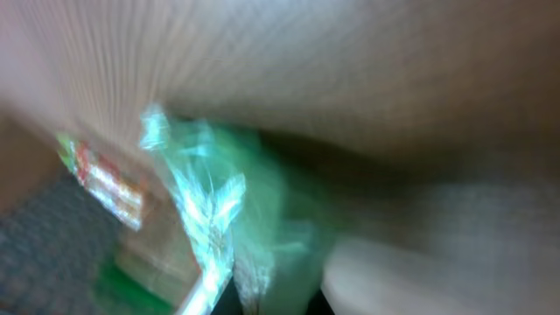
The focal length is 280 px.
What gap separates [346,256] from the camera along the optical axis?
11.8 cm

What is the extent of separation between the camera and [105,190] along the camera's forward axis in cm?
27.1

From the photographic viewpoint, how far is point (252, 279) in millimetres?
69

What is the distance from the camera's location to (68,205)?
20.72 inches

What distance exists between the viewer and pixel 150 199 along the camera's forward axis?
0.267 m

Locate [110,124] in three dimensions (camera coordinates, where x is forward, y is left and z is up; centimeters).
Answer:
(16.6, 9.8, 1.9)

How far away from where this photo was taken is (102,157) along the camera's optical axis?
0.841ft

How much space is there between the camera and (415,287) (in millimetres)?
103

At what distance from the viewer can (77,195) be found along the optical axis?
1.773 ft

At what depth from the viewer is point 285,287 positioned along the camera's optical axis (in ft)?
0.218

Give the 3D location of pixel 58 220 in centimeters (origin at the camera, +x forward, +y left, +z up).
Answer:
(51.0, 39.8, -11.5)
